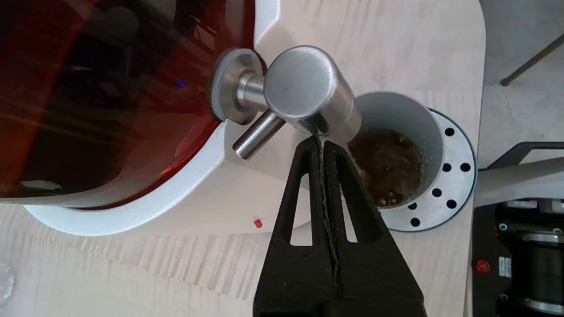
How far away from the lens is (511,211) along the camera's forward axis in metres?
0.761

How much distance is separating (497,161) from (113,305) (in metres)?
0.862

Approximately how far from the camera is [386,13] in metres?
0.392

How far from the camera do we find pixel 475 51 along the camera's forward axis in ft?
1.164

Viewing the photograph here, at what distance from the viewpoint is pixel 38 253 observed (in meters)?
0.535

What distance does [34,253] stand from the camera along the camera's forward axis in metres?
0.539

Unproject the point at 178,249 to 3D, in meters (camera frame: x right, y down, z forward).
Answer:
(-0.139, 0.123, 0.435)

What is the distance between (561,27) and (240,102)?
122.1 cm

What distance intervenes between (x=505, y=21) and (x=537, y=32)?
0.316 feet

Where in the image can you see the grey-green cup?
(402, 127)

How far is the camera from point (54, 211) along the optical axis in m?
0.165

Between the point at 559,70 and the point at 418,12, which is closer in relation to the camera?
the point at 418,12

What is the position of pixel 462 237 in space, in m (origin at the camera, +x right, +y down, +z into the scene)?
(0.179, 0.079, 0.312)

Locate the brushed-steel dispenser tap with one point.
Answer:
[303,87]

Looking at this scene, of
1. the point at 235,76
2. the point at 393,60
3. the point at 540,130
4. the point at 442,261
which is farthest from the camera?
the point at 540,130

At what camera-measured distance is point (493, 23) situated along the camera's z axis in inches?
39.73

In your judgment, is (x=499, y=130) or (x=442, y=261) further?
(x=499, y=130)

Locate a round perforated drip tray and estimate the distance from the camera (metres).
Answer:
(449, 176), 0.279 metres

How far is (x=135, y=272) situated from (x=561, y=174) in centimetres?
83.6

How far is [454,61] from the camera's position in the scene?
36.2 cm
